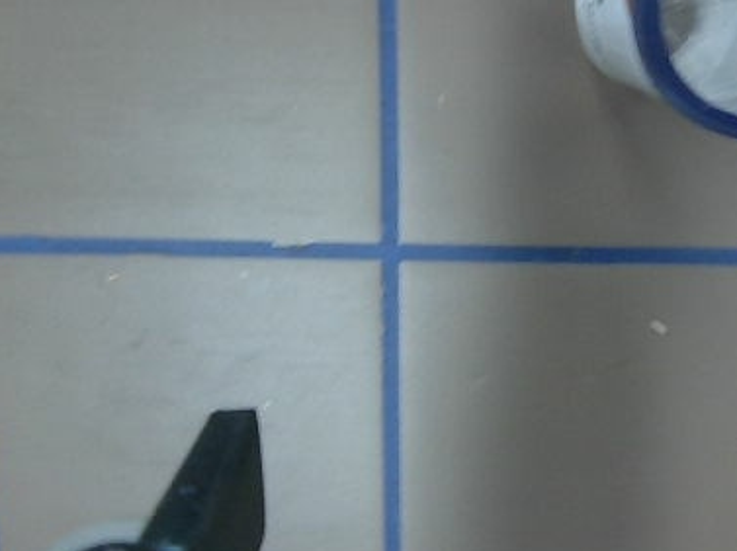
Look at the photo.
Between the surface at (628, 264) and the surface at (589, 45), the distance is 12.5 centimeters.
Checking the surface at (49, 466) against the surface at (628, 264), the farther from the camera turns out to be the surface at (49, 466).
From the camera's viewpoint, the closer of the surface at (114, 239) and the surface at (589, 45) is the surface at (589, 45).
The range from the camera to the surface at (51, 256) is 53.4 centimeters.
The 3D distance between the surface at (114, 239) and the surface at (698, 542) comes to 38.1 centimeters.
The camera sees the surface at (698, 542) at a depth of 53.8 centimeters.
The depth of the surface at (458, 237) is 50.1 centimeters.
The 3D distance between the surface at (49, 466) and the surface at (51, 256) comes to 12.9 centimeters.
